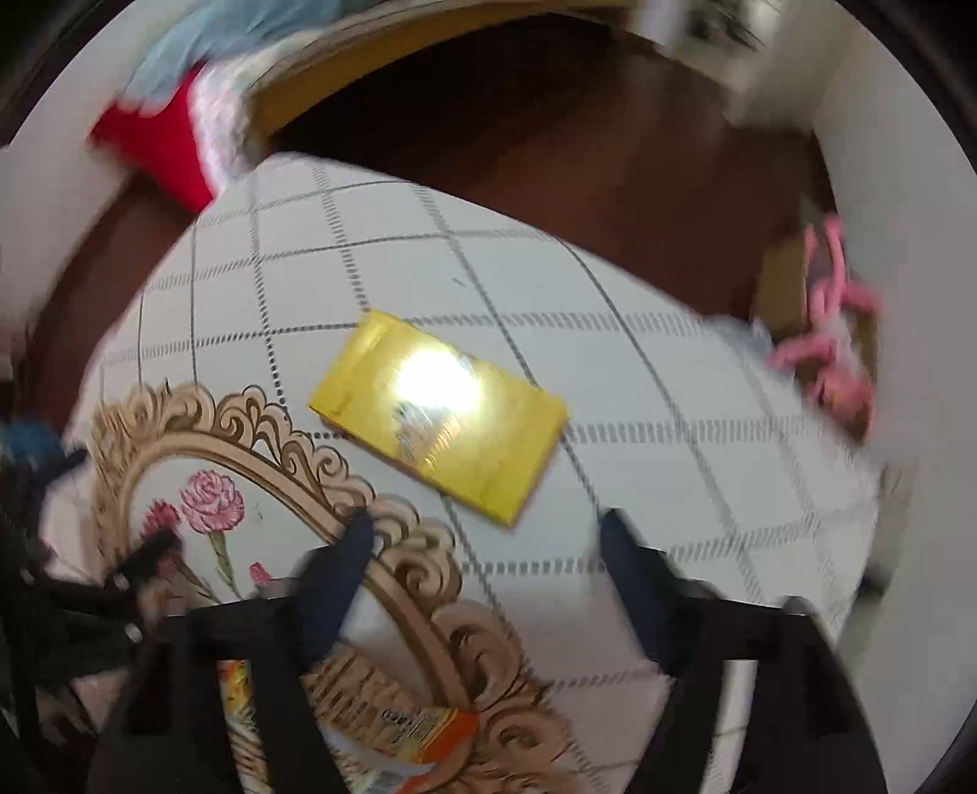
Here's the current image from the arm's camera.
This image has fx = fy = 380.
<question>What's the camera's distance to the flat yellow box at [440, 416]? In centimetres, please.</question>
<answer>15.2 cm</answer>
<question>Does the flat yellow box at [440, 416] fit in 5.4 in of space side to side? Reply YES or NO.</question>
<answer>YES</answer>
